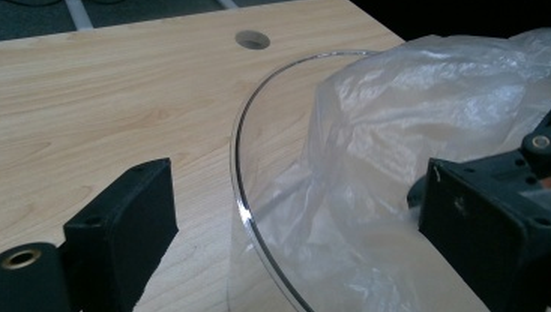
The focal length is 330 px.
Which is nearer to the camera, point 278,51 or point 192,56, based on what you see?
point 192,56

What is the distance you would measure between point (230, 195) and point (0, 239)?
0.173m

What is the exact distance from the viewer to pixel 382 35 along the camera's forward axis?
0.548 meters

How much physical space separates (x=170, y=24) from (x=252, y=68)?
0.138 metres

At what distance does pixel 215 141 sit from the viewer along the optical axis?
328 millimetres

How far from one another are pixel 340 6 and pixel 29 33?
1433 mm

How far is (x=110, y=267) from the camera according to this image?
6.8 centimetres

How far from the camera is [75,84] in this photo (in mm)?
341

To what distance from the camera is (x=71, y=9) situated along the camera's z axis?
1.478 m

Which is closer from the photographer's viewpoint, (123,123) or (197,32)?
(123,123)

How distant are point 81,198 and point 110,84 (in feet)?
0.479

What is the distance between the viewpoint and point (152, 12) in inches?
65.11

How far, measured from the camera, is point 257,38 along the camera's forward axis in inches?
18.49

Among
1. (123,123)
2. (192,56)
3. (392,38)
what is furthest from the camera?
(392,38)

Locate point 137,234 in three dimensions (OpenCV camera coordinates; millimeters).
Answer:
(-34, 19, 78)

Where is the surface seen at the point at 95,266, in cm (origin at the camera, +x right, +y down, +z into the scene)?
(-3.8, 2.3, 6.8)

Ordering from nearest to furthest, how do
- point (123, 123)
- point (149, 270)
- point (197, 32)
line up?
1. point (149, 270)
2. point (123, 123)
3. point (197, 32)

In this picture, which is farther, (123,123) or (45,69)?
(45,69)

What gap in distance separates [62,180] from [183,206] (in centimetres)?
10.4

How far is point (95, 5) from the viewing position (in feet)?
5.235

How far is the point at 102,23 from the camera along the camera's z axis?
1511 mm

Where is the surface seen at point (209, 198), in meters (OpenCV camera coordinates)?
(-0.058, 0.038, 0.285)

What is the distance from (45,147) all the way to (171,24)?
9.76 inches
